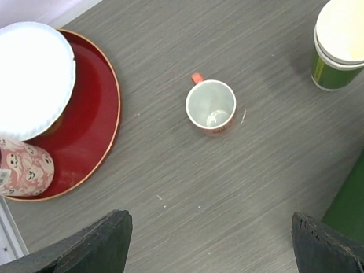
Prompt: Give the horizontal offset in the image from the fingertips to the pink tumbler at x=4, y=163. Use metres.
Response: 0.283 metres to the left

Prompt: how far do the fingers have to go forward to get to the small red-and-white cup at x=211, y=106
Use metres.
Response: 0.309 metres

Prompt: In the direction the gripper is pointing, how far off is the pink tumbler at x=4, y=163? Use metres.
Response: 0.202 metres

